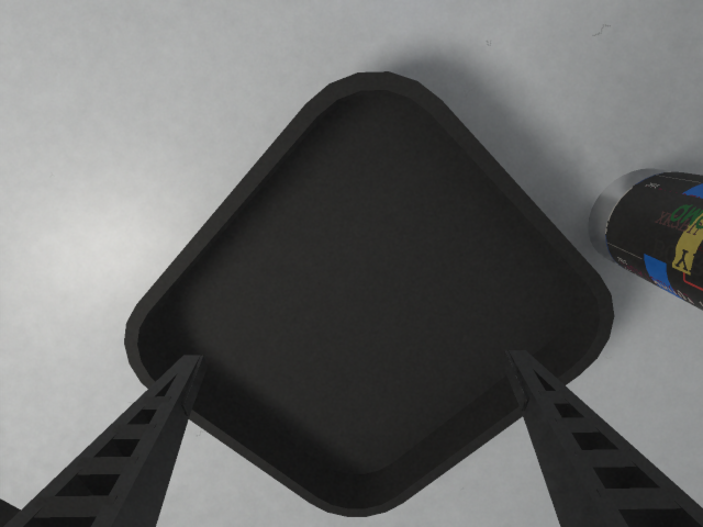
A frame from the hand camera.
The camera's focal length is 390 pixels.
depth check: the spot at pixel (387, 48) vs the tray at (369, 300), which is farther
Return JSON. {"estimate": "tray at (369, 300)"}
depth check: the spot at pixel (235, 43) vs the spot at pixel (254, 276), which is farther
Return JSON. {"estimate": "spot at pixel (254, 276)"}
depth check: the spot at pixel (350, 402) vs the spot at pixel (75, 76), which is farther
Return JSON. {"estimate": "spot at pixel (350, 402)"}
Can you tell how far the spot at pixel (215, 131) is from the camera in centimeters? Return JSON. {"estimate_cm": 18.6}
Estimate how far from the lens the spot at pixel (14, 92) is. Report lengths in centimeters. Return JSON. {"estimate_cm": 18.2}
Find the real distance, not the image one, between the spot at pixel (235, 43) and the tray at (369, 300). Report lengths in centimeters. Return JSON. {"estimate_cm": 13.9}
